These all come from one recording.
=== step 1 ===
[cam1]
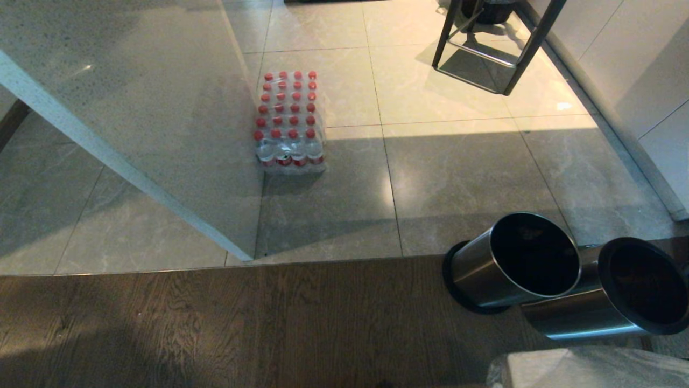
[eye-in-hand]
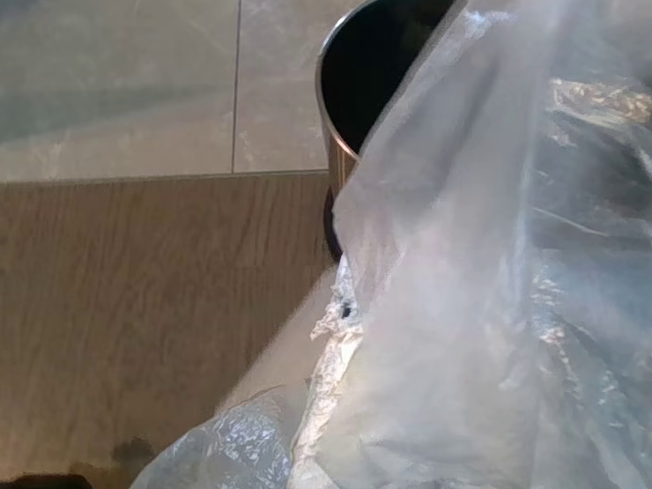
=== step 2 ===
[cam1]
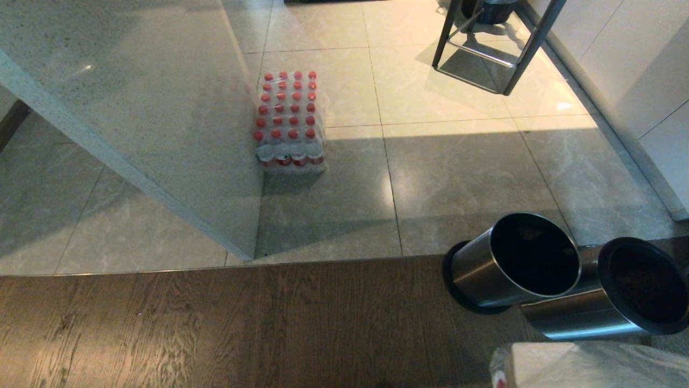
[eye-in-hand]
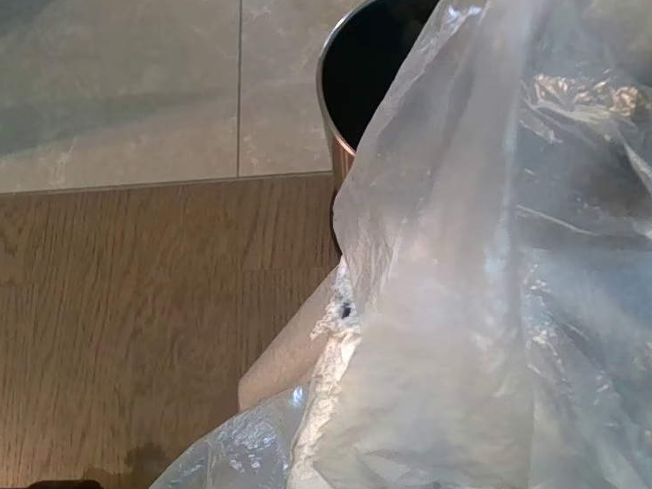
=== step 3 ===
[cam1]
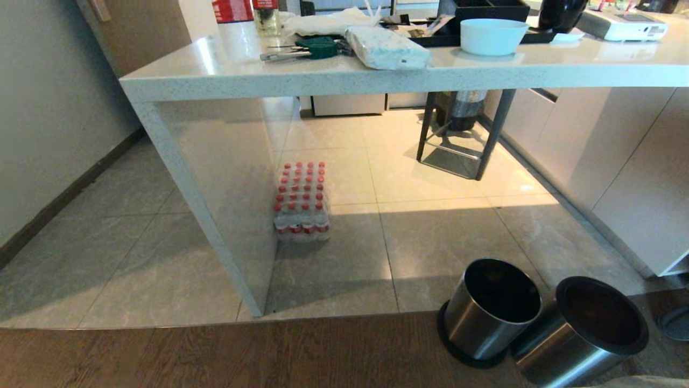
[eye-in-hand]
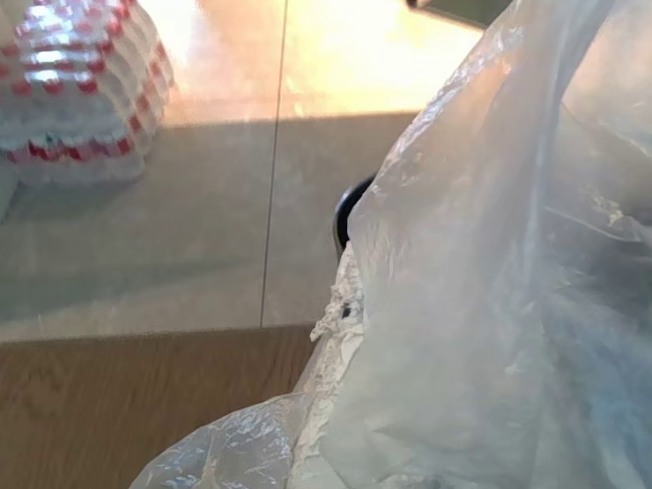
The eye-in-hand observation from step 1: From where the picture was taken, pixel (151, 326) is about 72.3 centimetres away.
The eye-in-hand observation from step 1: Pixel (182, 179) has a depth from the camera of 79.2 centimetres.
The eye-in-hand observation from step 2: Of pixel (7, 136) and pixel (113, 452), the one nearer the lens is pixel (113, 452).
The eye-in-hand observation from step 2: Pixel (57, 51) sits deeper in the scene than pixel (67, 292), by 13.8 centimetres.
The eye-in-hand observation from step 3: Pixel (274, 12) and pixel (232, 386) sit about 112.6 centimetres from each other.
